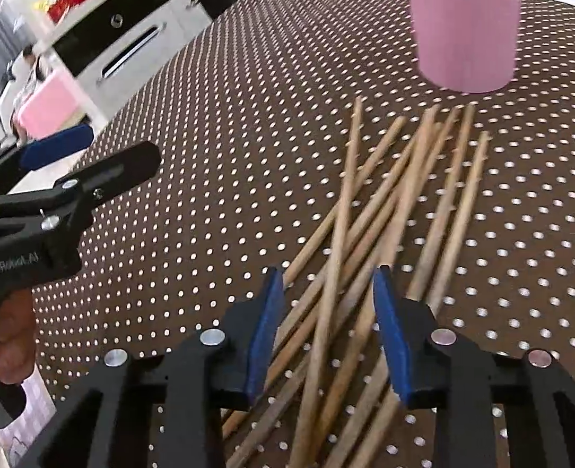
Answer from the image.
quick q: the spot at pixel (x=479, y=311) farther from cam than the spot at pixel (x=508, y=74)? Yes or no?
no
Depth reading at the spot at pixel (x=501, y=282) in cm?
13.5
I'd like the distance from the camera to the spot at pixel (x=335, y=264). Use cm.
16.6
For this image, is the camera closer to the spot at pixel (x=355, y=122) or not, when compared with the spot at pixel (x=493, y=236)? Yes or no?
no
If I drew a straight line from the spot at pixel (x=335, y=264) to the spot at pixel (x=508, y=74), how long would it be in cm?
18.5
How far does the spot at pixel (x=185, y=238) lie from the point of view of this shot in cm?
22.6
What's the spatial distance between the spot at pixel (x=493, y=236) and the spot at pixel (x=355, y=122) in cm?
12.2
